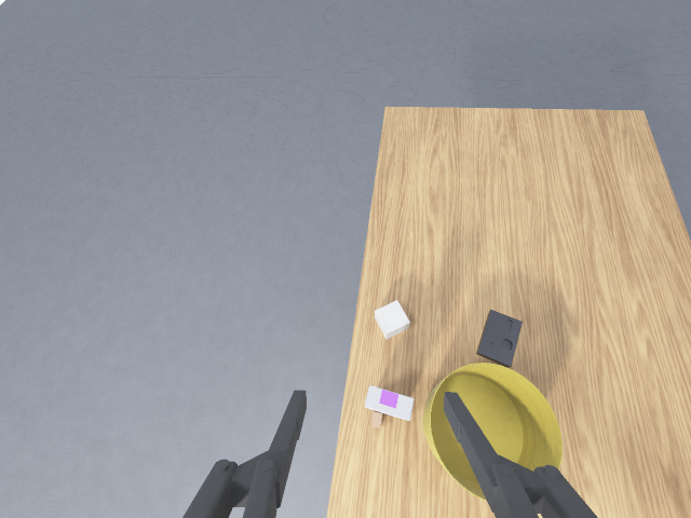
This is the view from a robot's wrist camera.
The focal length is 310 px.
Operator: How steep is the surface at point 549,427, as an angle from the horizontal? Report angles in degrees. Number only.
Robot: 89
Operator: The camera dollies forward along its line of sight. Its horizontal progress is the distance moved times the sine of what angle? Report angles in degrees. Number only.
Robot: 27
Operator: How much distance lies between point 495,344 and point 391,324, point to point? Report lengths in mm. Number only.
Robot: 177
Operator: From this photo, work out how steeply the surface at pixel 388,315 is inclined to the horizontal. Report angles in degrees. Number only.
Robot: 0
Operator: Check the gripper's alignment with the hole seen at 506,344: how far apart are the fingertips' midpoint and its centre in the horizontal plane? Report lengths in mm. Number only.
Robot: 238
